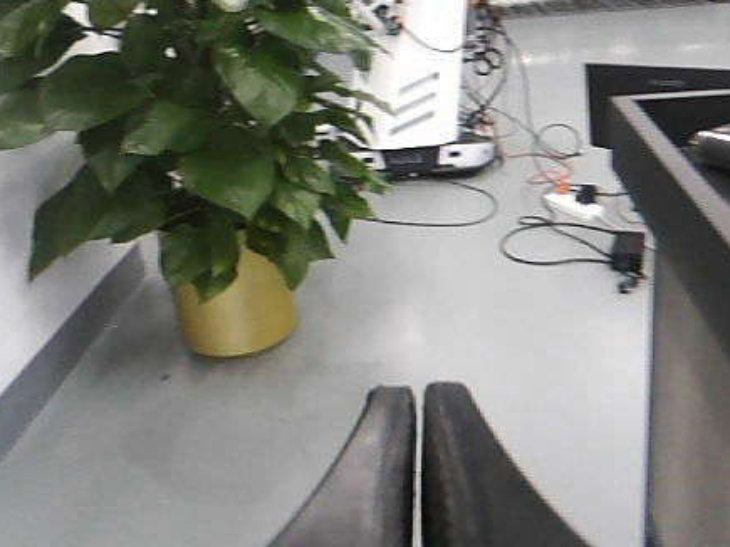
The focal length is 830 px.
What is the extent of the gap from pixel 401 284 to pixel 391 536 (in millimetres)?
2244

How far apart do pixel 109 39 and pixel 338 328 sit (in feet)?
2.838

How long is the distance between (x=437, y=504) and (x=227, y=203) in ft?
4.914

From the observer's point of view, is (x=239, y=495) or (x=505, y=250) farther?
(x=505, y=250)

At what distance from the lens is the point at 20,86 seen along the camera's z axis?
66.85 inches

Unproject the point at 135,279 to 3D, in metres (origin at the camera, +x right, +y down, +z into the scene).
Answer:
(-0.662, 0.015, 2.443)

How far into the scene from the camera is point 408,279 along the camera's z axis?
235.2cm

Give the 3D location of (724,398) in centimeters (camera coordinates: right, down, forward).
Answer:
(37.7, 13.2, 86.4)

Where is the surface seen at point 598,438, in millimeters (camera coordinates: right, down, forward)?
(460, 327, 1635)

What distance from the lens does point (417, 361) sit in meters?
1.946

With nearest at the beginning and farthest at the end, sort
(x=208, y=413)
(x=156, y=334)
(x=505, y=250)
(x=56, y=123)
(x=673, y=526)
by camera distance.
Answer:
(x=673, y=526), (x=56, y=123), (x=208, y=413), (x=156, y=334), (x=505, y=250)

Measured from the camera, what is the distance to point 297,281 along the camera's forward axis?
5.992 feet

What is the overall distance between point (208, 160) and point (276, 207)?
159 millimetres

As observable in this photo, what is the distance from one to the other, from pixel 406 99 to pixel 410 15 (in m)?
0.295

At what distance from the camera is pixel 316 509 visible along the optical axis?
0.284 feet

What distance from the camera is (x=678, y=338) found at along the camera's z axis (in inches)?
40.30

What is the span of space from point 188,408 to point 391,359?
468mm

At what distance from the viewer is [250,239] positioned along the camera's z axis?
183.0 cm

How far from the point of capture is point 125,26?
1.714 metres

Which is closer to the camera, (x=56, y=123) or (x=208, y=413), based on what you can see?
(x=56, y=123)

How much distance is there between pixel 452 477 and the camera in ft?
0.296

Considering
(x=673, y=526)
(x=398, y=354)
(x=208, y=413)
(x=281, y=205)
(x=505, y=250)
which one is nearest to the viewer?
(x=673, y=526)

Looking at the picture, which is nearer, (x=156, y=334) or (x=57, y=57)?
(x=57, y=57)
